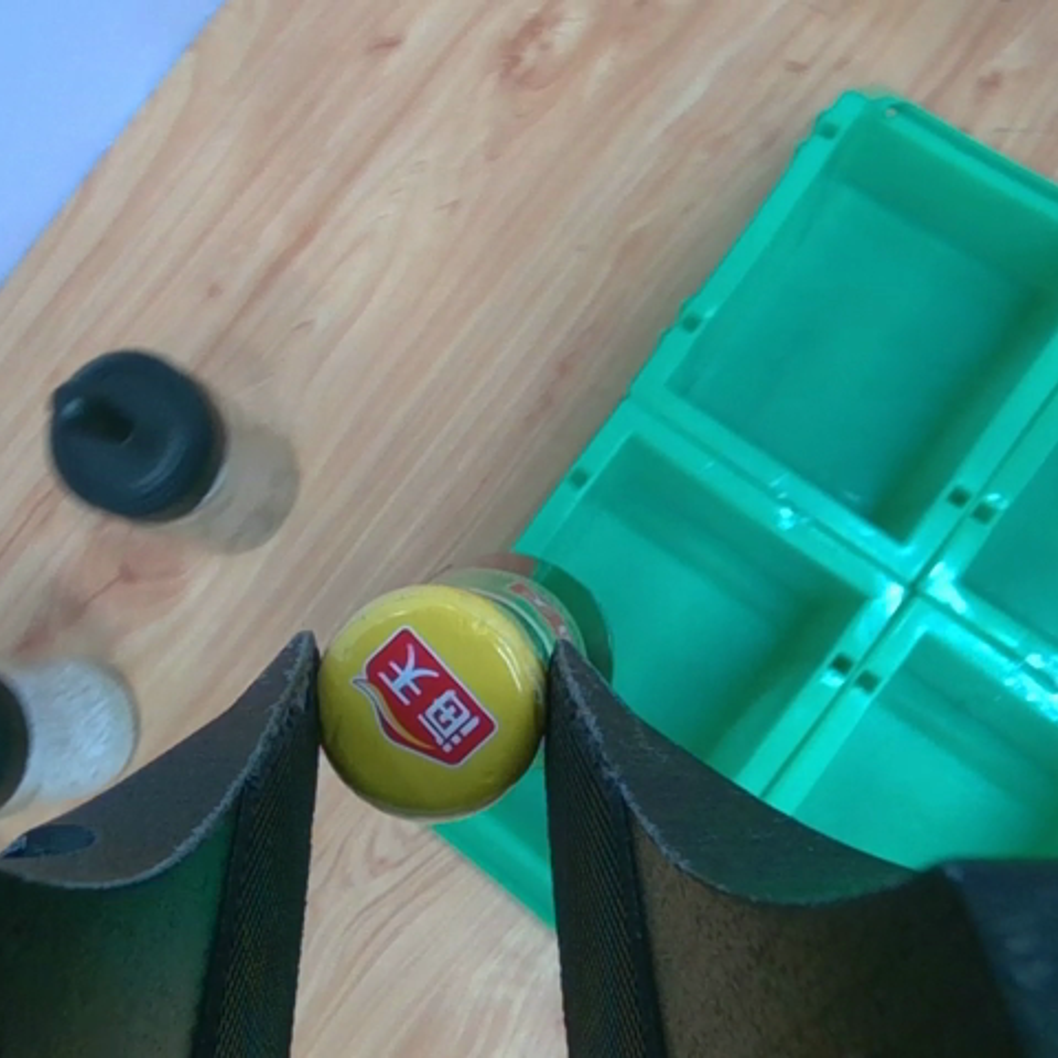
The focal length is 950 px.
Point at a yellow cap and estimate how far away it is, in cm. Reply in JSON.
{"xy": [430, 695], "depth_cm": 12.6}
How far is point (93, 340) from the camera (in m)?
0.47
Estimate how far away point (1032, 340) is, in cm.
35.5
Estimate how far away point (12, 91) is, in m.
0.42
